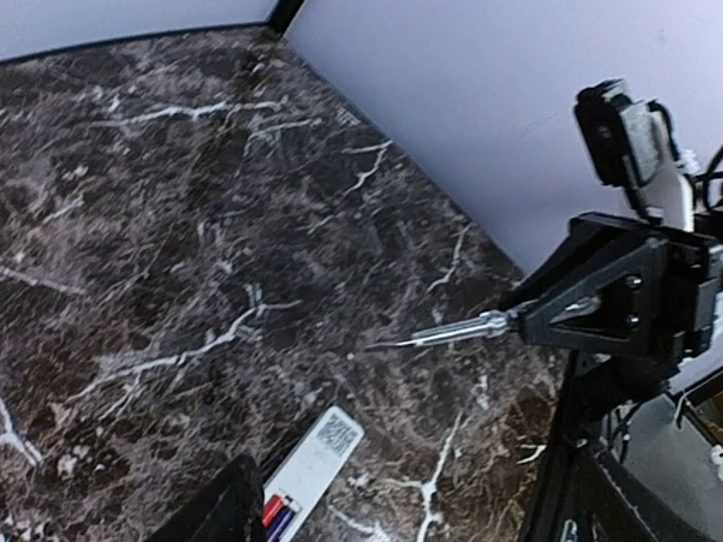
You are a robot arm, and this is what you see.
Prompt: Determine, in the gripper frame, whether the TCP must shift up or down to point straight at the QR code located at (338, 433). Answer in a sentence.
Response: For pointing at the QR code located at (338, 433), the required vertical shift in the gripper's frame is down.

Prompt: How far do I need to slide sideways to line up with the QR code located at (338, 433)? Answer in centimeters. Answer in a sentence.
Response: Relative to the jaws, the side-to-side position of the QR code located at (338, 433) is 5.8 centimeters to the left.

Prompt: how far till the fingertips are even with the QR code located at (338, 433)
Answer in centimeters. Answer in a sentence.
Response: The axial distance from the jaws to the QR code located at (338, 433) is 19.0 centimeters.

